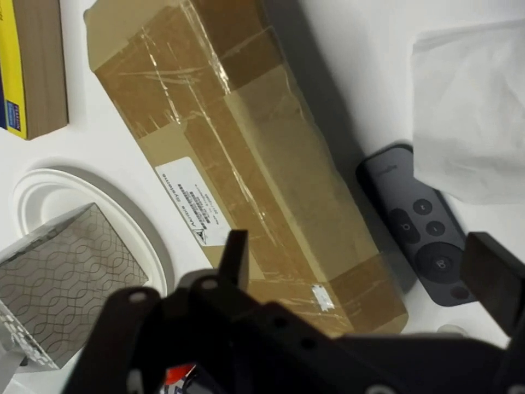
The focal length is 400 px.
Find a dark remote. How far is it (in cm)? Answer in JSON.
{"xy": [433, 241], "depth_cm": 30.2}
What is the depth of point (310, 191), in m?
0.25
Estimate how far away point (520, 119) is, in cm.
24.2
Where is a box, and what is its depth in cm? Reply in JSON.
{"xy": [275, 175], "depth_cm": 24.6}
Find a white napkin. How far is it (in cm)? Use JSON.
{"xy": [521, 110], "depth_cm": 24.0}
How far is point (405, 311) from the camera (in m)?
0.29
